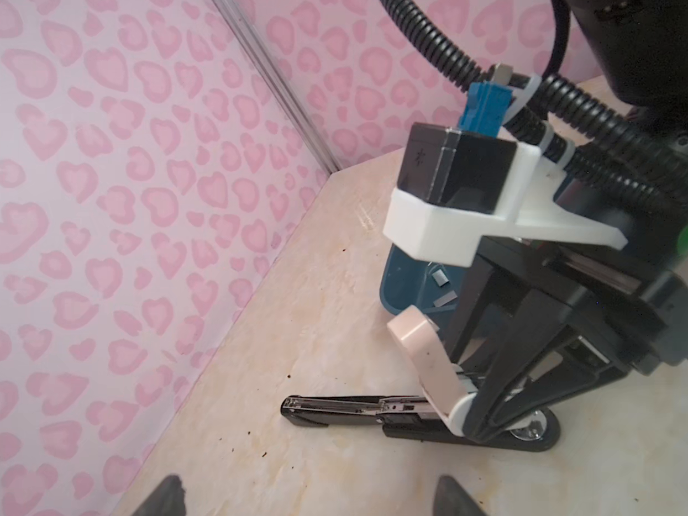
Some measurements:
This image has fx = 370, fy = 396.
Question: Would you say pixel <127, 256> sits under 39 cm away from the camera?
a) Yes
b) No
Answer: b) No

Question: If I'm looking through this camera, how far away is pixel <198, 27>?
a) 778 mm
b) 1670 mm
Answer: a) 778 mm

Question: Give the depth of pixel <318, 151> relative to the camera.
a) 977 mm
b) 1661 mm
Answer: a) 977 mm

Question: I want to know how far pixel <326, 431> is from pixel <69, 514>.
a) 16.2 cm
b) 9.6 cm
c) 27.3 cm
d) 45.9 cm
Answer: d) 45.9 cm

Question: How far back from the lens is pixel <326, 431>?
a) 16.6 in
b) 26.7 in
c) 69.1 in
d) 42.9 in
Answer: a) 16.6 in

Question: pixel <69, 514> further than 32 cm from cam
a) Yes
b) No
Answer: a) Yes

